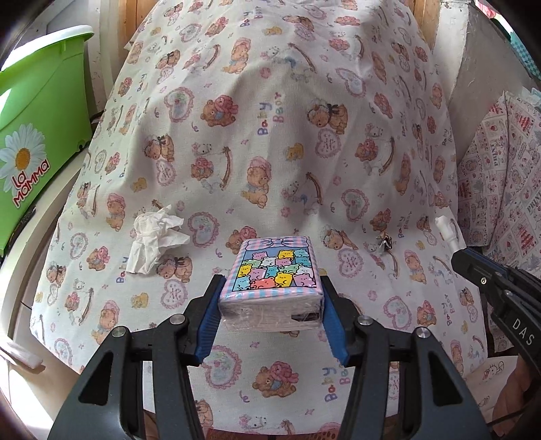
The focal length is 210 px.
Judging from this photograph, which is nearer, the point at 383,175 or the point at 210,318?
the point at 210,318

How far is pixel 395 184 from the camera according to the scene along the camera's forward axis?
0.195m

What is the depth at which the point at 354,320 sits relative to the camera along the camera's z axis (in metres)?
0.077

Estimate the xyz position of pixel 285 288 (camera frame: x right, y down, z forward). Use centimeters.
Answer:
(0.8, 3.0, 9.7)

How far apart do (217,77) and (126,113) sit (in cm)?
15.2

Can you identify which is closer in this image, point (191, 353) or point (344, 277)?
point (191, 353)

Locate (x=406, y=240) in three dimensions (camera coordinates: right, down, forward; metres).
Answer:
(0.179, 0.019, 0.227)

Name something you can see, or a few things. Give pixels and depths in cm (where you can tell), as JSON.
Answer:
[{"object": "crumpled white tissue", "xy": [155, 238], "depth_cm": 17.4}, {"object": "teddy-bear cloth", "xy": [270, 135], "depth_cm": 17.0}, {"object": "small dark wrapper scrap", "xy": [385, 243], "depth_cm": 20.5}, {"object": "green plastic bin", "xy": [37, 135]}, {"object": "tissue pack", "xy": [274, 274], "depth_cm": 10.8}]

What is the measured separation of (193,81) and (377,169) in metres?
0.206

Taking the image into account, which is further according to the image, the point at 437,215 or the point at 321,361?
the point at 437,215

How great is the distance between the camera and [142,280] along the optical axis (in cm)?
16.7

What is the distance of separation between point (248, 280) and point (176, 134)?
155mm

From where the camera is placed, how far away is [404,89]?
0.186 metres

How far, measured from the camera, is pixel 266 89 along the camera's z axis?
15.2cm

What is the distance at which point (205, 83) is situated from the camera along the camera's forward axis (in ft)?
0.508

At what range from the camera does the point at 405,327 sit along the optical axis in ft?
0.498

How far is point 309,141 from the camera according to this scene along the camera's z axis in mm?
176

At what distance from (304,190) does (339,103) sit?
0.301 feet
